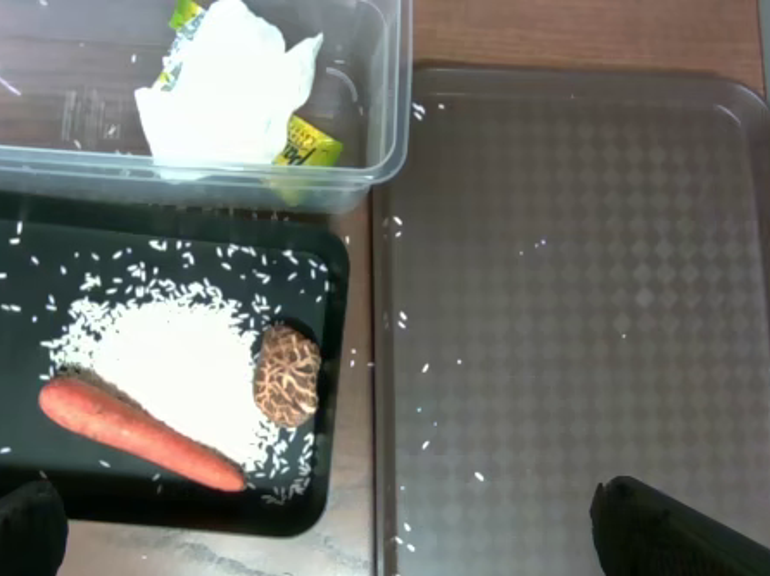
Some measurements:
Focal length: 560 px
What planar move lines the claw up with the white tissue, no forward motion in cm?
The gripper is lined up with the white tissue once it moves 6.9 cm to the left and 2.7 cm up.

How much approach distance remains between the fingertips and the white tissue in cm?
The axial distance from the jaws to the white tissue is 28.7 cm.

